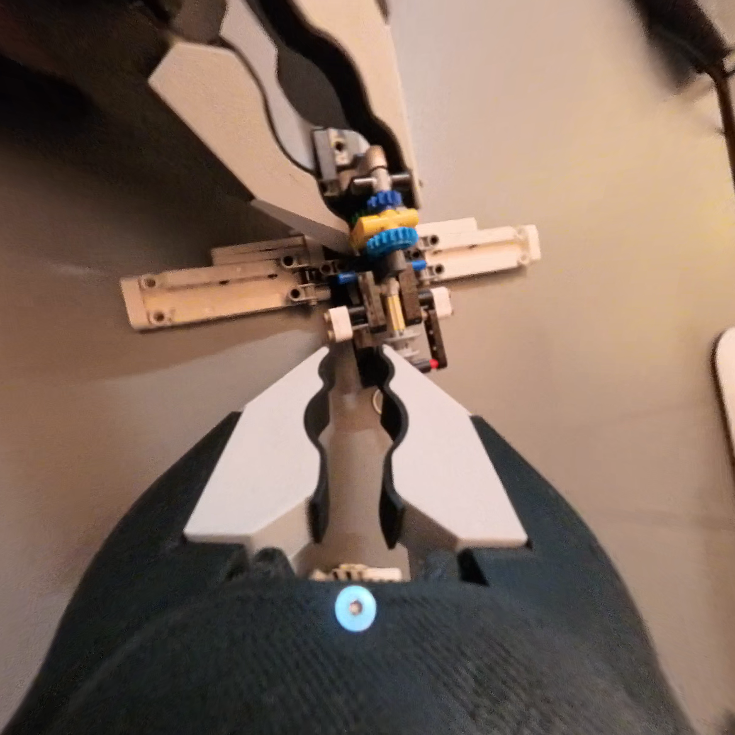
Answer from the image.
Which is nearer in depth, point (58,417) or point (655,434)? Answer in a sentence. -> Point (58,417) is nearer the lens.
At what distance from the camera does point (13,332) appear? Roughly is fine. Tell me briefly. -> 15 centimeters from the camera.
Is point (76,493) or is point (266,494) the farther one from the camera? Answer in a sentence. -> It would be point (76,493).
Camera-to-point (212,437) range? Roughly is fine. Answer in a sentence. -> The depth is 8 centimeters.
